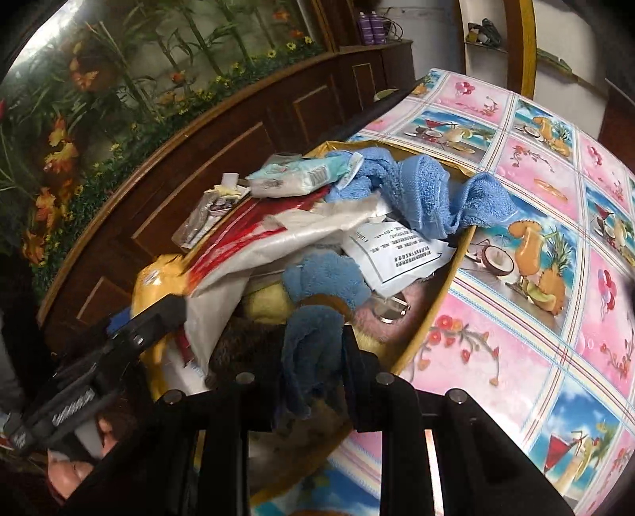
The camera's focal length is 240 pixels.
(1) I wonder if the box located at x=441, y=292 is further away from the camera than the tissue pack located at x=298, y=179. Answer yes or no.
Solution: no
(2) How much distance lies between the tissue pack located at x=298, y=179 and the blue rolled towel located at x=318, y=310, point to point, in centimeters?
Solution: 9.0 cm
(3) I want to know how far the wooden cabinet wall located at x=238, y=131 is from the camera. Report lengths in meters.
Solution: 0.791 m
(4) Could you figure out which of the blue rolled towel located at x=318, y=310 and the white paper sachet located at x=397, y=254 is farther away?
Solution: the white paper sachet
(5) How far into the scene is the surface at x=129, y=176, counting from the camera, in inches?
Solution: 23.6 in
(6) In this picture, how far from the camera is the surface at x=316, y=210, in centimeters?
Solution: 16.7 cm
